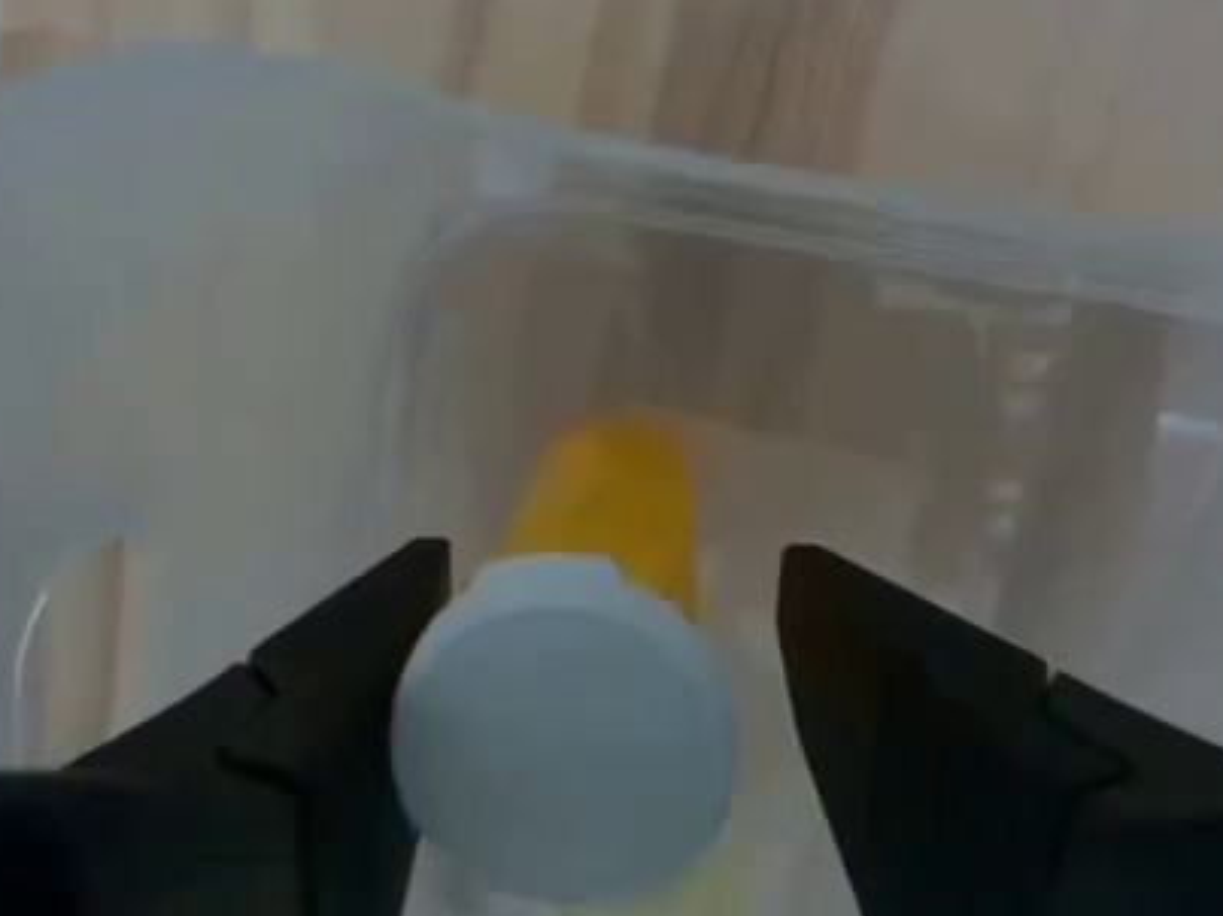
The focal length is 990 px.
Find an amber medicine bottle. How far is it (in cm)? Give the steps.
Location: (575, 708)
Edges: (396, 695), (704, 643)
Apparent size = √((704 − 396)² + (695 − 643)²) = 312 px
True size ≈ 2.2 cm
Depth = focal length × true size ÷ apparent size = 990 × 2.2 ÷ 312 = 7.0 cm
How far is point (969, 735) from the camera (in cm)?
6.8
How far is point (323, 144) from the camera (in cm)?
12.9
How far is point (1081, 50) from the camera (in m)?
0.11
